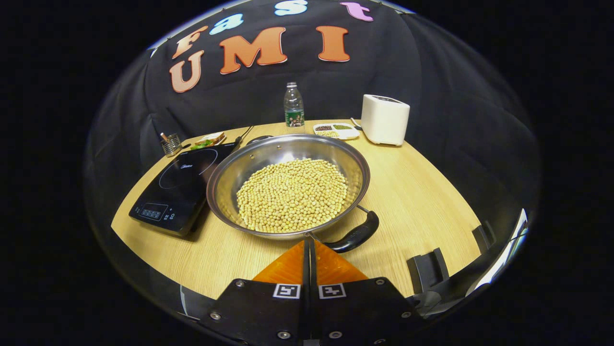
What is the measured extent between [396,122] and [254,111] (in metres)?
0.693

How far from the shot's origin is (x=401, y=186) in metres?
0.287

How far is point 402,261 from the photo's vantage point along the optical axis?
15.1 centimetres

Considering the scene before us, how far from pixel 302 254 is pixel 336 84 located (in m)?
0.848

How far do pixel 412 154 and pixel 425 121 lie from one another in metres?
0.550

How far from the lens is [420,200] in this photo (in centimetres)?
24.6

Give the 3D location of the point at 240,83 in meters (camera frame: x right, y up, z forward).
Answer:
(-0.354, 0.556, 0.608)

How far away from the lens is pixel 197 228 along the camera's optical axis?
0.209 metres

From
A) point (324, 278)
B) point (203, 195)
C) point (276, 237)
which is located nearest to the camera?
point (324, 278)

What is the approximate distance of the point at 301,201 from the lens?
0.255m

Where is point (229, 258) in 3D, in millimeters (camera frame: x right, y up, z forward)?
(-113, -132, 169)

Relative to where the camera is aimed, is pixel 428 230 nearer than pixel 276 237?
No

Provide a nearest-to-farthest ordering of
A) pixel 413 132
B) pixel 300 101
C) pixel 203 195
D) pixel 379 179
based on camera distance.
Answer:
pixel 203 195
pixel 379 179
pixel 300 101
pixel 413 132

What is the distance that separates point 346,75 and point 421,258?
883 mm

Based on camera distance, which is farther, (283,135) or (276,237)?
(283,135)

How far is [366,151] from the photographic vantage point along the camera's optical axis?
1.418 feet

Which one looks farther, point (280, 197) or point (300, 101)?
point (300, 101)

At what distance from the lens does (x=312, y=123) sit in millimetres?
689

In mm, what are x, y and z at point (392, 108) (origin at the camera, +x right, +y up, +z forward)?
(252, 228, 364)

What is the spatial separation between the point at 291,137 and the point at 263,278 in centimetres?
32.2

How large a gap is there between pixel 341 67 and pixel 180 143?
0.963 metres

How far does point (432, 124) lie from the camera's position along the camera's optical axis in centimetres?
61.8

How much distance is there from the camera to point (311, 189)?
0.275m
